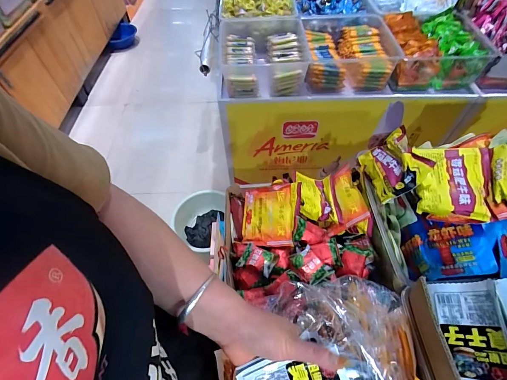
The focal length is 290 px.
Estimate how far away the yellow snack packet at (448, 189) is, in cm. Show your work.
Opposite edges: (404, 168), (490, 168)
True size: about 14.8 cm
Size in pixels = 490 - 404 = 86 px
Depth = focal length * true size / size in pixels = 290 * 14.8 / 86 = 49.9 cm
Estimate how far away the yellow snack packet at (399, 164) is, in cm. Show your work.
Opposite edges: (379, 202), (434, 162)
True size: about 12.7 cm
Size in pixels = sqrt((434 - 379)^2 + (202 - 162)^2) = 68 px
Depth = focal length * true size / size in pixels = 290 * 12.7 / 68 = 54.2 cm
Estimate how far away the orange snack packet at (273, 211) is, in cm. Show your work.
Opposite edges: (271, 185), (271, 246)
True size: about 13.0 cm
Size in pixels = 246 - 185 = 61 px
Depth = focal length * true size / size in pixels = 290 * 13.0 / 61 = 61.8 cm
